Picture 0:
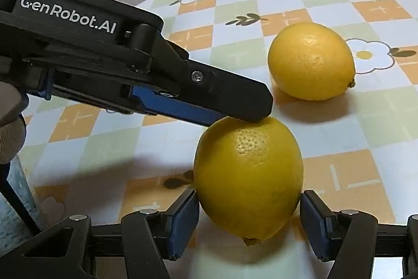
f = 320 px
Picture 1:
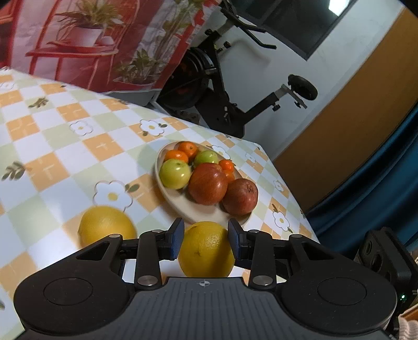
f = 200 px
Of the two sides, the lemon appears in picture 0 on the right.
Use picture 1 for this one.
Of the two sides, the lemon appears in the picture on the left.
